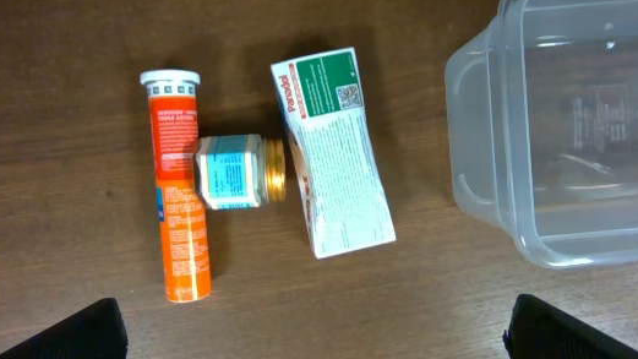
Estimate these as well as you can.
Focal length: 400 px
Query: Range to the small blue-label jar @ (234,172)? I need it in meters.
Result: 0.225 meters
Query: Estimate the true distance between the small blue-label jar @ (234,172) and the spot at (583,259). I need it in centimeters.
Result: 17.8 centimeters
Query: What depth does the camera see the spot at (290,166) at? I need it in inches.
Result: 10.5 inches
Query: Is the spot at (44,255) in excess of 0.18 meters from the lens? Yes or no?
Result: yes
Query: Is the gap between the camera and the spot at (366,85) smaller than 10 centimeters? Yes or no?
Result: no
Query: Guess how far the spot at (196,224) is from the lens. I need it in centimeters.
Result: 24.0 centimeters
